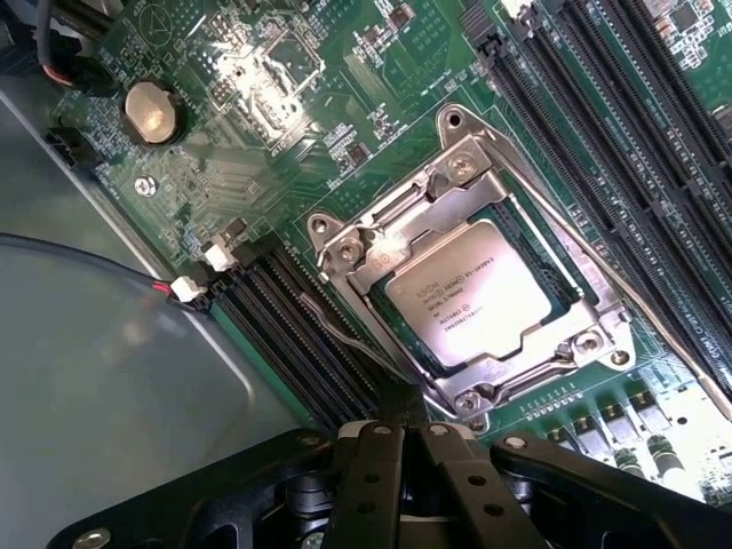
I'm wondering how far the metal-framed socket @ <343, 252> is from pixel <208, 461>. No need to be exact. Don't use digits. eight centimetres
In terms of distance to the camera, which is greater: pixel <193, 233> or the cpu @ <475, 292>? pixel <193, 233>
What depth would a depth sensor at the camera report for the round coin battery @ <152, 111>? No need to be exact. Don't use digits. fifteen centimetres
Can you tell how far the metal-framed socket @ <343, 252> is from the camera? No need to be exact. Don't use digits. fifteen centimetres
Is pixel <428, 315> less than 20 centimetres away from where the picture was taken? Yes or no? yes
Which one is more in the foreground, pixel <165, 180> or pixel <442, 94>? pixel <442, 94>
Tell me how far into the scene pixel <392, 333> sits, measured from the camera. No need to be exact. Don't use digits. sixteen centimetres
